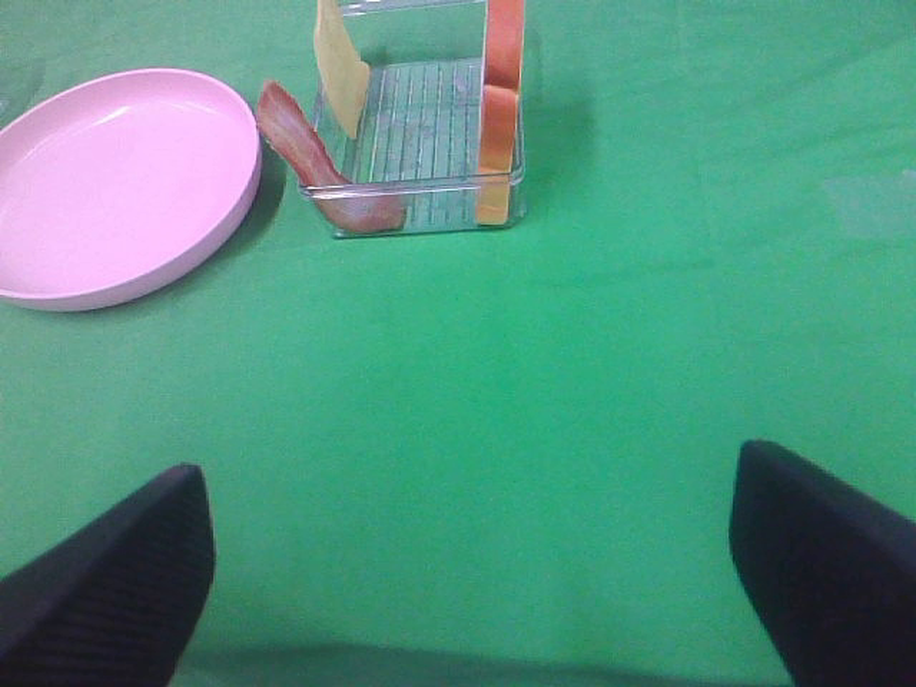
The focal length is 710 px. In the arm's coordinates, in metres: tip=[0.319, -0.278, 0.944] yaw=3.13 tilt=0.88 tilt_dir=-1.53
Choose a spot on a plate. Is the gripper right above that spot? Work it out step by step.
Plate: pixel (132, 171)
Going straight down, the gripper lands at: (476, 637)
Gap right in the picture ~ -0.227 m
Gap up in the picture ~ 0.293 m
Picture right, in the arm's axes = (cos(yaw), sin(yaw)) = (cos(3.13), sin(3.13)) = (-1.000, 0.012)
Picture up, in the arm's axes = (-sin(yaw), cos(yaw)) = (-0.012, -1.000)
Move = gap right * picture right + gap up * picture up = -0.227 * (-1.000, 0.012) + 0.293 * (-0.012, -1.000) = (0.223, -0.296) m
Goal = tip + move = (0.319, -0.278) + (0.223, -0.296) = (0.542, -0.574) m
Distance to move = sqrt(0.223**2 + (-0.296)**2) = 0.371 m
Lined up (within 0.02 m)? 0.371 >= 0.02, so no
